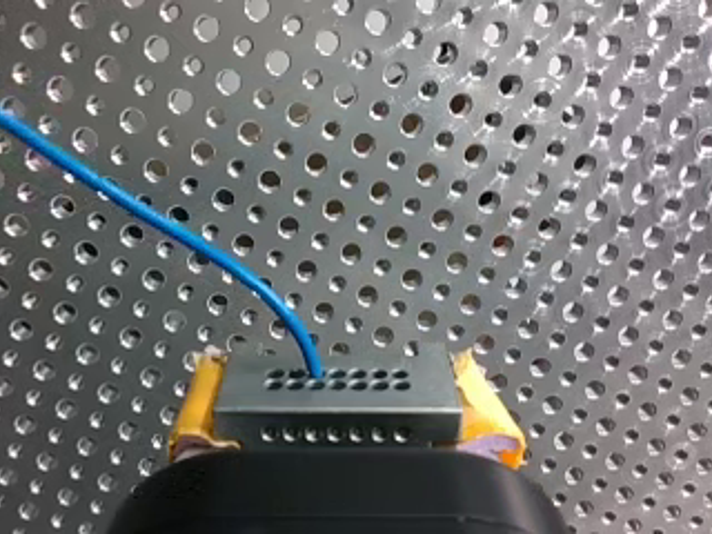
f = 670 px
[request] If I'm looking through this camera, how far away is the dark connector at column 339, row 401?
[reply] Roughly 0.110 metres.
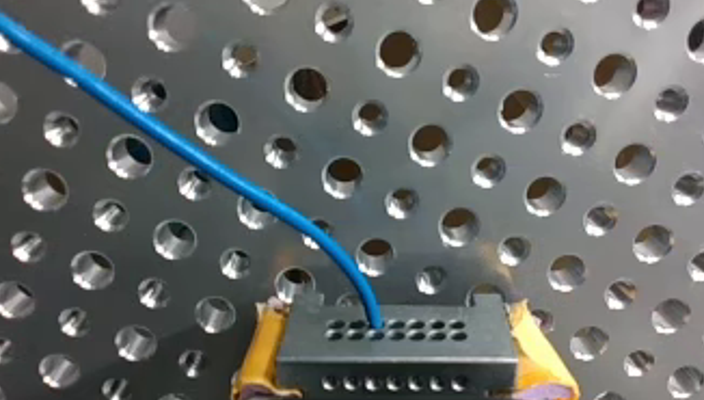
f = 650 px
[request] If I'm looking through this camera, how far away is the point at column 165, row 200?
[reply] Roughly 0.143 metres.
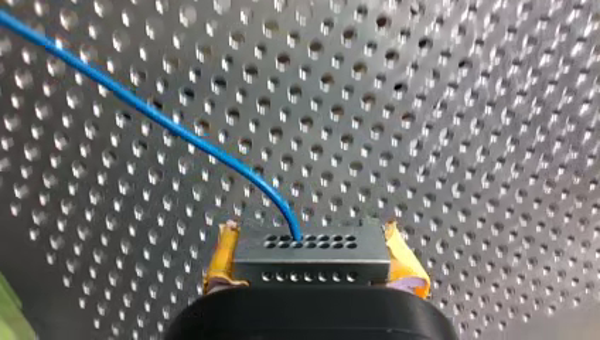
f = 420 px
[request] If I'm looking through this camera, how far away is the grey connector at column 312, row 248?
[reply] Roughly 0.114 metres.
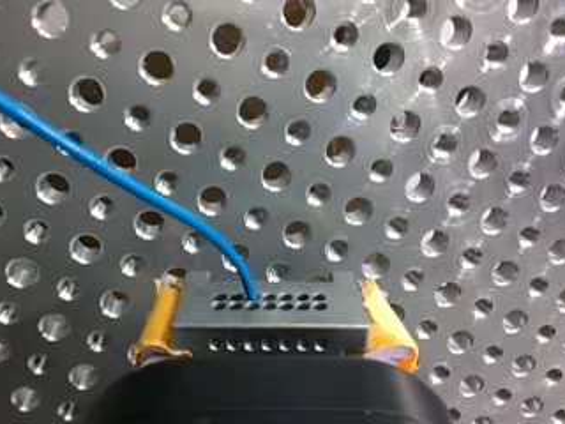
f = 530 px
[request] If I'm looking through this camera, how far away is the dark connector at column 271, row 318?
[reply] Roughly 0.111 metres.
